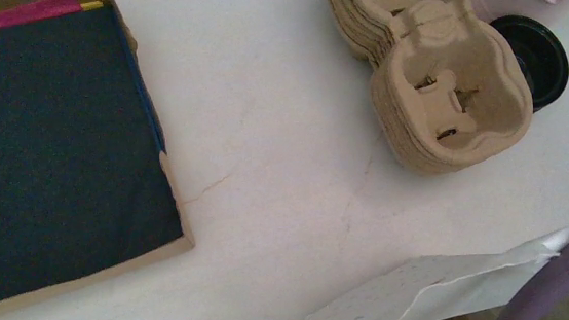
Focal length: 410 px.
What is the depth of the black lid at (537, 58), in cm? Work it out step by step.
Physical size: about 8.3 cm
Edge pixels: (517, 16), (557, 98)
Size in pixels = sqrt((557 - 517)^2 + (98 - 16)^2) = 91 px
Depth = focal length * physical size / size in pixels = 410 * 8.3 / 91 = 37.4 cm
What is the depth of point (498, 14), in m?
0.382
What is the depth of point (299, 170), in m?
0.344
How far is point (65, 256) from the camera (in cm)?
28.3
